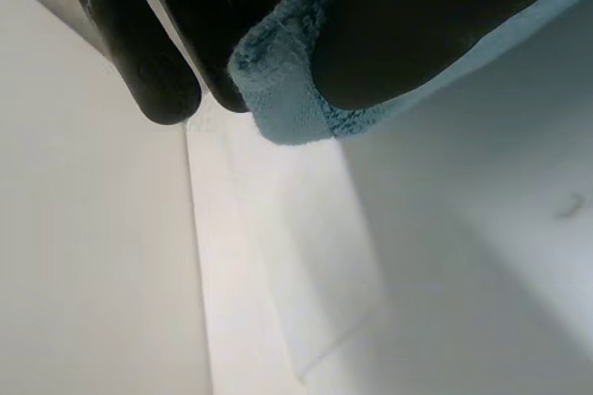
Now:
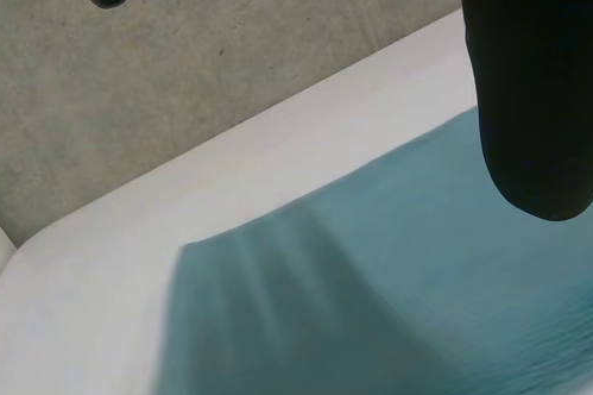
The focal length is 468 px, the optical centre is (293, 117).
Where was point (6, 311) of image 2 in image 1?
[211, 151]
